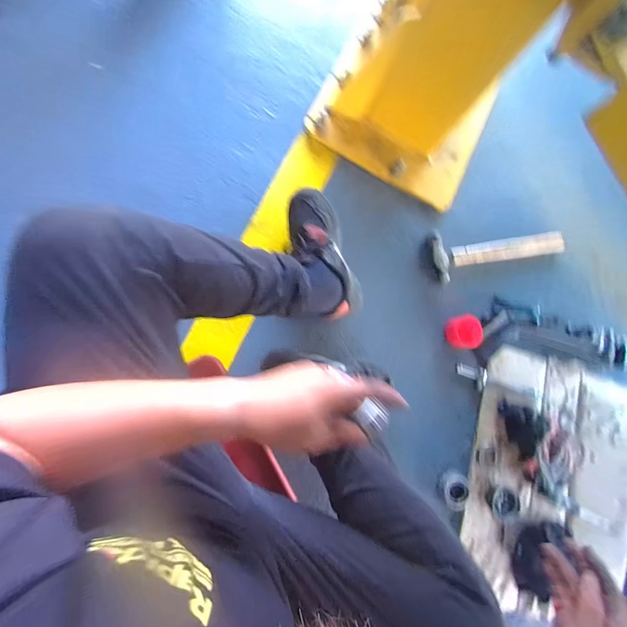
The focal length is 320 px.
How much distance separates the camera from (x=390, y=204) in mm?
738

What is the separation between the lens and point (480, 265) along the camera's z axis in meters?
0.79

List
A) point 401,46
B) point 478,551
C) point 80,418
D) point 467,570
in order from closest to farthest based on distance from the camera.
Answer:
point 80,418 < point 467,570 < point 401,46 < point 478,551

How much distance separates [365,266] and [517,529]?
0.66m

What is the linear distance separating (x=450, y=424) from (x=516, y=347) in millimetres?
247

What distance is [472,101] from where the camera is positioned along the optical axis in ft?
2.06

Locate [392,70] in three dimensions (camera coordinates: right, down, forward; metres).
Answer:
(0.162, -0.495, 0.655)

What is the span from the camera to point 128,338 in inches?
14.80

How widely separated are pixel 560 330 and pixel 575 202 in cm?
41.5

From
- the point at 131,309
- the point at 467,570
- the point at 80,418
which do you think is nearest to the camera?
the point at 80,418

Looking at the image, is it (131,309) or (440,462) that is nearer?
(131,309)

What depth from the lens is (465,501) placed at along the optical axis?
0.70 meters

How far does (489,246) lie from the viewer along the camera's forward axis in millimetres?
781

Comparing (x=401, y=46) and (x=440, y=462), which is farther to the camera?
(x=440, y=462)

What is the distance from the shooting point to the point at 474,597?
1.330 ft

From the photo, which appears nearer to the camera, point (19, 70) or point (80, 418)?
point (80, 418)

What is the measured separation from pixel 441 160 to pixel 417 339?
46.5 centimetres

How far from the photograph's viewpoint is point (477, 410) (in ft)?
2.43

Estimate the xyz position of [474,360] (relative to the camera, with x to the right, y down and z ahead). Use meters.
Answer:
(0.378, 0.110, 0.752)

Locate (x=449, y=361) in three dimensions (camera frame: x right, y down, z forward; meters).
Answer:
(0.318, 0.112, 0.749)

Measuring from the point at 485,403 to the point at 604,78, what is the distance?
61.8 centimetres

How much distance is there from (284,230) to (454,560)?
62.7 centimetres

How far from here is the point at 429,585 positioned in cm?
41.0
